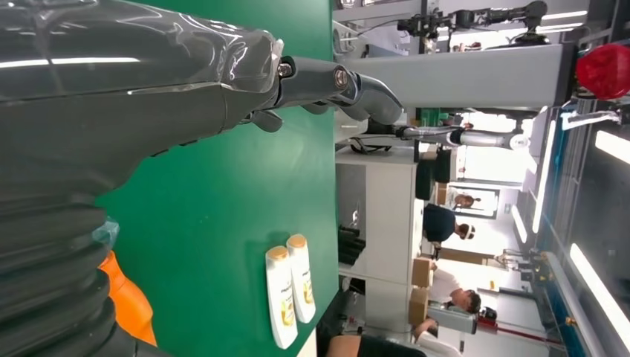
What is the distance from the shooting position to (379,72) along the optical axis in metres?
1.262
